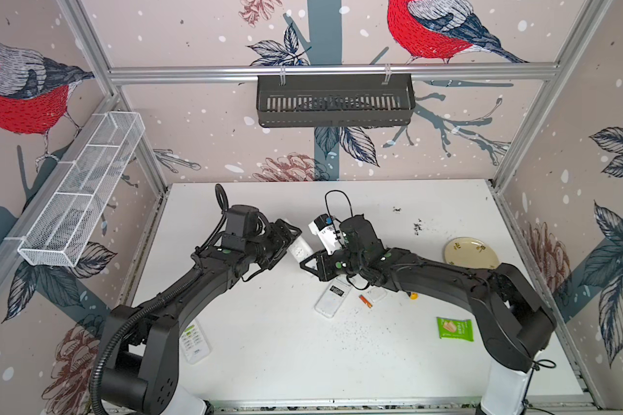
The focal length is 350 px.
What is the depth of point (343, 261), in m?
0.777
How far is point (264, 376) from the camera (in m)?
0.831
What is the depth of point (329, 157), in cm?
119.4
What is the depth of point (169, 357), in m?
0.457
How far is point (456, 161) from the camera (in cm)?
121.0
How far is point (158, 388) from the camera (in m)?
0.446
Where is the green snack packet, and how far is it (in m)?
(459, 329), 0.884 m
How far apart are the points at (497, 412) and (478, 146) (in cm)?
81.6
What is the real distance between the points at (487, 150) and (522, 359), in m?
0.859
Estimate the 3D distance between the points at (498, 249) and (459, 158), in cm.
33.0
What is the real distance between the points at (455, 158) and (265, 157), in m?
0.642
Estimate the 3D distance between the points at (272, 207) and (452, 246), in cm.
60.7
